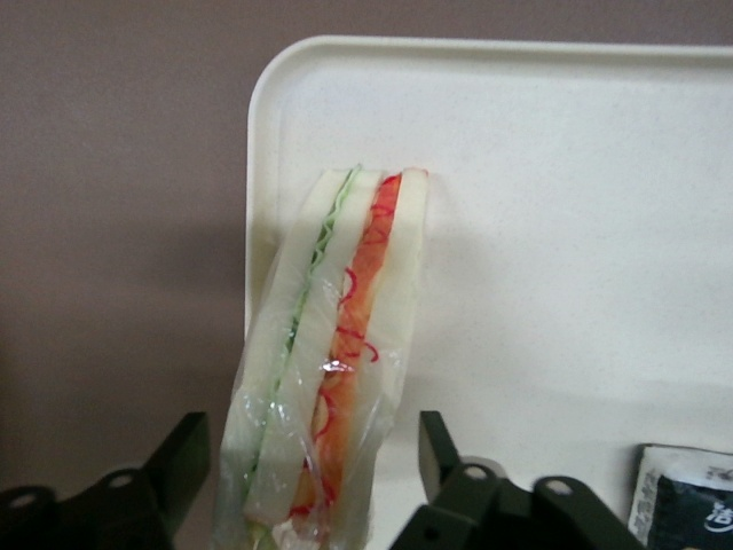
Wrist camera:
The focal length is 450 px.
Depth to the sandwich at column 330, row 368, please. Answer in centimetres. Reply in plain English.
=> Around 12.9 centimetres.
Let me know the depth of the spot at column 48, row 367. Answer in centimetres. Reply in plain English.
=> Roughly 25.1 centimetres.
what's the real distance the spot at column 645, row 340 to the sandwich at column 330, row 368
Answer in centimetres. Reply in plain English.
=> It's about 14.7 centimetres.
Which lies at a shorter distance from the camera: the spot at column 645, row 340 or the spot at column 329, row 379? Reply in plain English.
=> It's the spot at column 329, row 379.
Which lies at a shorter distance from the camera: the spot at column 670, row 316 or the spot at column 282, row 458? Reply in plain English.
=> the spot at column 282, row 458
